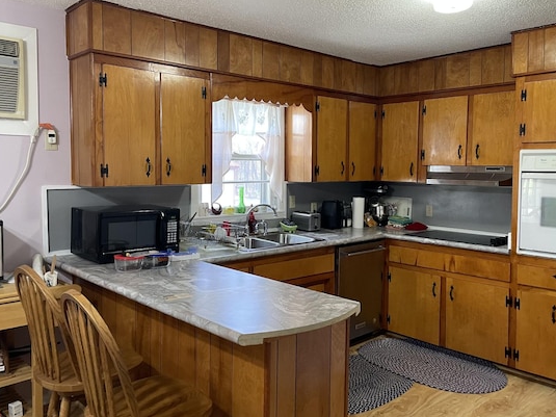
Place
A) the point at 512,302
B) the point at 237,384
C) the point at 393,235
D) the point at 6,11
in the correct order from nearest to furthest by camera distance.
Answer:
the point at 237,384, the point at 6,11, the point at 512,302, the point at 393,235

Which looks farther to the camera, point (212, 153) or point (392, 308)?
point (392, 308)

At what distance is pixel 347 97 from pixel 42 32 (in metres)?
2.50

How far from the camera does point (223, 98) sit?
350 centimetres

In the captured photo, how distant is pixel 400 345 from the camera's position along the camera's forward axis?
414 cm

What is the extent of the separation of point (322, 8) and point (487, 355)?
107 inches

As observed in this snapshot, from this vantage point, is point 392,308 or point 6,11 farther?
point 392,308

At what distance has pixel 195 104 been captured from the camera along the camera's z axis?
3.31m

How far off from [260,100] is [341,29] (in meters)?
0.78

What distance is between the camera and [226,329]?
168cm

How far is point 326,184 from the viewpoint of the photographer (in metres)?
4.71

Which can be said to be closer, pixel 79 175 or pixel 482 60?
pixel 79 175

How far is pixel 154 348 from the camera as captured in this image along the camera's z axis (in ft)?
7.78

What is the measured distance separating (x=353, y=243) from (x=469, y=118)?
1384mm

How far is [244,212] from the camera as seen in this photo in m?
4.09

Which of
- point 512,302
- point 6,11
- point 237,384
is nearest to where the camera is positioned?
point 237,384

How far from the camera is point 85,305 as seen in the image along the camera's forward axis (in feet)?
5.36

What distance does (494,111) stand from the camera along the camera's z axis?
3869mm

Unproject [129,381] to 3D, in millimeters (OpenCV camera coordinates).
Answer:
(-479, 555, 1611)

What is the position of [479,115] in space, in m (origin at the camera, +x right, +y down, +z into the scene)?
(1.60, -0.74, 3.95)

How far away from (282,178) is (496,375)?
2.22 meters

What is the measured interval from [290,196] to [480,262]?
1635mm

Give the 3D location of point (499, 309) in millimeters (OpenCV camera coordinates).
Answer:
(1593, 724, 3619)
